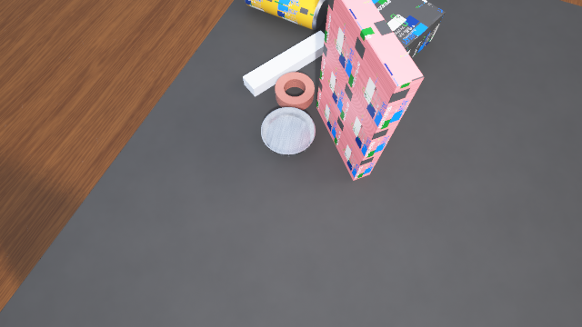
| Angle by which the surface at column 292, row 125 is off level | 0° |
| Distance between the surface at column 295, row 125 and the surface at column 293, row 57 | 11.4 centimetres |
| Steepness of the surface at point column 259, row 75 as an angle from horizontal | 0° |
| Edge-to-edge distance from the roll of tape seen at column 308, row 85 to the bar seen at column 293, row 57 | 0.6 centimetres |
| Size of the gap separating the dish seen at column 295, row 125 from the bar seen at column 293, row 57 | 4.8 centimetres |
